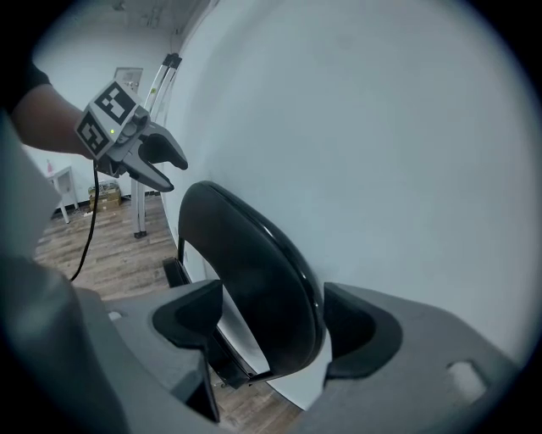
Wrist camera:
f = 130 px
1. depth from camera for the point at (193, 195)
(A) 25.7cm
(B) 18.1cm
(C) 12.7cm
B
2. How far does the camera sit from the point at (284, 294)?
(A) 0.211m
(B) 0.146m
B
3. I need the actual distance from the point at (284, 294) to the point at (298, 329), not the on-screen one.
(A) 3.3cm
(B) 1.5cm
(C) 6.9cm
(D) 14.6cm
C
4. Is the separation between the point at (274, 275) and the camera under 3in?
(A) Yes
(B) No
B
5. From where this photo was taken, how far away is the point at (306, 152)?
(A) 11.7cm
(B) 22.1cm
A
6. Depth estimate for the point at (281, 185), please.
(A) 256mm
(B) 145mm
B
